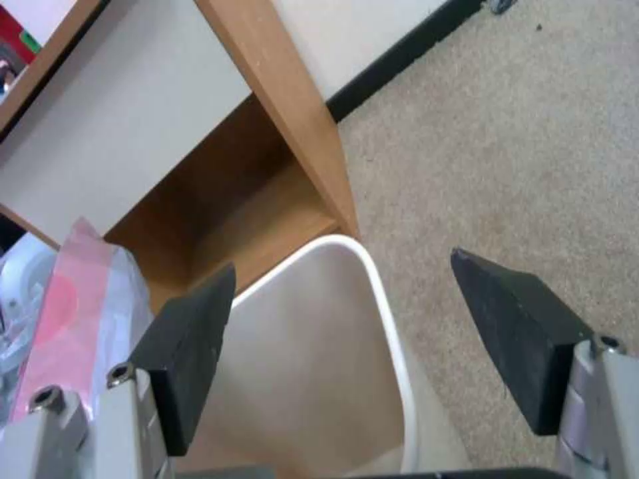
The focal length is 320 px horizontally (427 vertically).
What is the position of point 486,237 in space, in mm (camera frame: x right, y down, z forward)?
(243, -3, 468)

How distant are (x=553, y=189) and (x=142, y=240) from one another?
718 millimetres

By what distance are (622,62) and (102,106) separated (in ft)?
2.375

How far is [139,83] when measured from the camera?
0.394 meters

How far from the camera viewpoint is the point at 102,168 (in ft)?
1.465

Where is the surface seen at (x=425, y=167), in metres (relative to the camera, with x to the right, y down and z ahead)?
(0.193, -0.099, 0.594)

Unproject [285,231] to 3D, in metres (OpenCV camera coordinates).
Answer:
(-0.067, -0.013, 0.625)

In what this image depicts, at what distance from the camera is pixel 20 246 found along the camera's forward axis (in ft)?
3.843

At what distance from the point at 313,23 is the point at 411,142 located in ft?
0.965

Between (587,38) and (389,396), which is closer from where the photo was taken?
(389,396)

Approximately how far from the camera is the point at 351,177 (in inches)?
27.61

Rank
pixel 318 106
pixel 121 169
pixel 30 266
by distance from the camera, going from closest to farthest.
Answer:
pixel 121 169, pixel 318 106, pixel 30 266

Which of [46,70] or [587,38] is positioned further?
[587,38]

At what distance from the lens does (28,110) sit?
387 mm

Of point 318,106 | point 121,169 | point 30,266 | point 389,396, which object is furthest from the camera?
point 30,266

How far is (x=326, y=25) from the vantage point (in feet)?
2.325

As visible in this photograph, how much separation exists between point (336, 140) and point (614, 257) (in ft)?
1.701

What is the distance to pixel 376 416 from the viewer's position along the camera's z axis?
1.215 feet

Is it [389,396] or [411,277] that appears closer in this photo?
[389,396]

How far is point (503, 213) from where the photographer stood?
0.470m

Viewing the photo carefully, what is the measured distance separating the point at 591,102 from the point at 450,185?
211 mm

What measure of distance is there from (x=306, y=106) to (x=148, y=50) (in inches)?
11.44

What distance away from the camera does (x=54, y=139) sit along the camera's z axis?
412 millimetres
